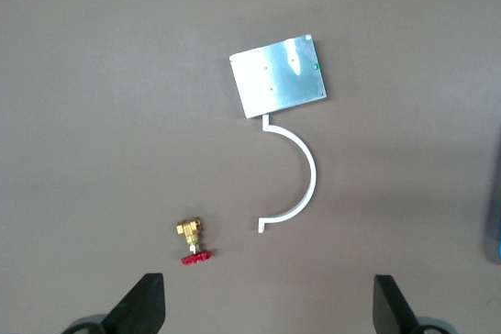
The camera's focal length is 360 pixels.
Q1. Is the closest approach of the TCP's axis to the white arc clip near x=313, y=176 within 22 mm?
a. No
b. Yes
A1. a

Q2. Estimate the distance between the fingertips and the metal plate near x=277, y=73.
a. 433 mm
b. 650 mm
A2. a

